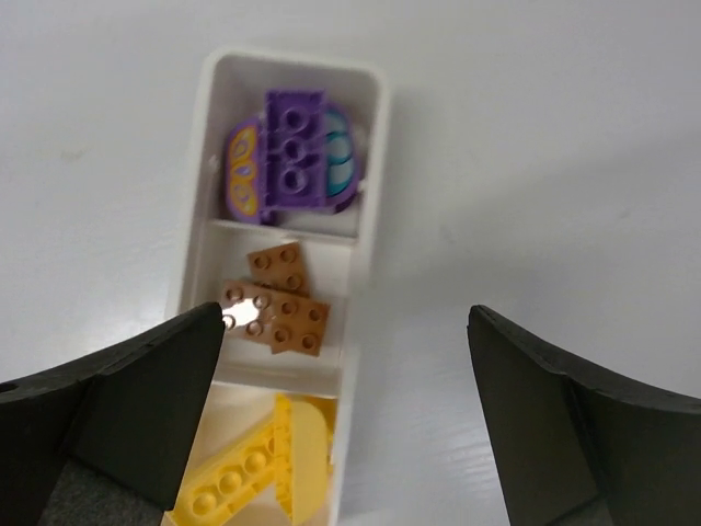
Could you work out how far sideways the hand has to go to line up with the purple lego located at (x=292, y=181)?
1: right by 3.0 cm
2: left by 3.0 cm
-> 2
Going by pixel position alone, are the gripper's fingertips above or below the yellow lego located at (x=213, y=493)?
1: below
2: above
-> 2
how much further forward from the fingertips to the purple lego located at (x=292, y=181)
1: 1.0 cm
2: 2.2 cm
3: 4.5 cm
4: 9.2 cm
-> 4
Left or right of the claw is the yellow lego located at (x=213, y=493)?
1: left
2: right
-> 1
